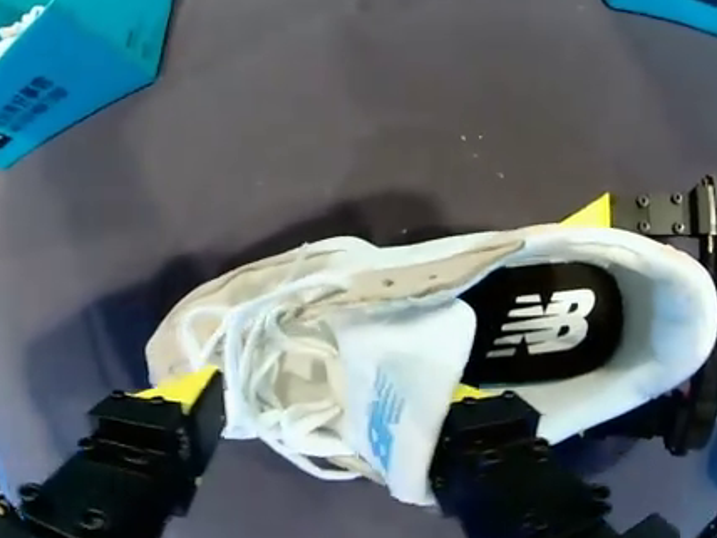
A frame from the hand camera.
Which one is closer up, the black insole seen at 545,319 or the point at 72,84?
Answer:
The black insole seen at 545,319
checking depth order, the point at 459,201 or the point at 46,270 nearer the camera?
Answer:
The point at 459,201
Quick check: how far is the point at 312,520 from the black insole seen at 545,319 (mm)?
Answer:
208 millimeters
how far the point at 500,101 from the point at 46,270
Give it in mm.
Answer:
458 millimeters
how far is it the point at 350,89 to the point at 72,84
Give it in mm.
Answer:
263 millimeters
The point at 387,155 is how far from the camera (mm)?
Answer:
214 millimeters
